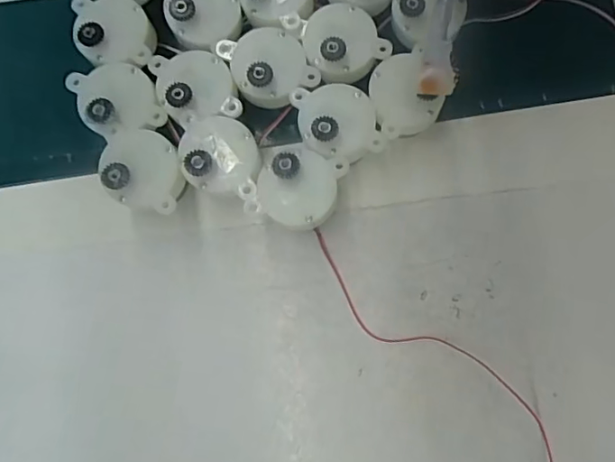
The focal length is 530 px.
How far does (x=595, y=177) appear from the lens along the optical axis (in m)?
0.227

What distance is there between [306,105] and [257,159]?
3.1 centimetres

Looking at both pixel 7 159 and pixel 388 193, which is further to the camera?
pixel 7 159

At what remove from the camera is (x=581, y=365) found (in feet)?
0.684

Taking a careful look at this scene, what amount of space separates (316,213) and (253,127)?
4.7 cm

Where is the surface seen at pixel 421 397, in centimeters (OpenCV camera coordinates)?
(4.8, 6.9, 21.5)

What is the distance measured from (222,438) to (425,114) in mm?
161

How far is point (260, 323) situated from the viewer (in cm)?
23.1

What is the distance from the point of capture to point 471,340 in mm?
218

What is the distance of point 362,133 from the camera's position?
0.218 meters

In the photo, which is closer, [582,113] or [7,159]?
[582,113]

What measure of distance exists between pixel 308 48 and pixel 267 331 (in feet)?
0.405

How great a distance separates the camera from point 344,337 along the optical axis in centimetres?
22.5

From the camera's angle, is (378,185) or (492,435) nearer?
(492,435)

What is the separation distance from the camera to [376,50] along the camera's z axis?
226 mm

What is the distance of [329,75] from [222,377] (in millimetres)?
137

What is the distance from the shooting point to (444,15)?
192mm

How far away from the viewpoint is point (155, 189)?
22.3cm

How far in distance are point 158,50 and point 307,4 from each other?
68mm

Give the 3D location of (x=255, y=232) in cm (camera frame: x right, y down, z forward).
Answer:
(-2.2, 0.1, 23.9)

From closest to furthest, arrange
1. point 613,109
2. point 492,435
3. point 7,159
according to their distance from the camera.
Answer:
point 492,435 → point 613,109 → point 7,159

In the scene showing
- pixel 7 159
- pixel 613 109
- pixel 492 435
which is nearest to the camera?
pixel 492 435

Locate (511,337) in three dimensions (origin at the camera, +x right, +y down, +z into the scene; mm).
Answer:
(86, 45, 215)
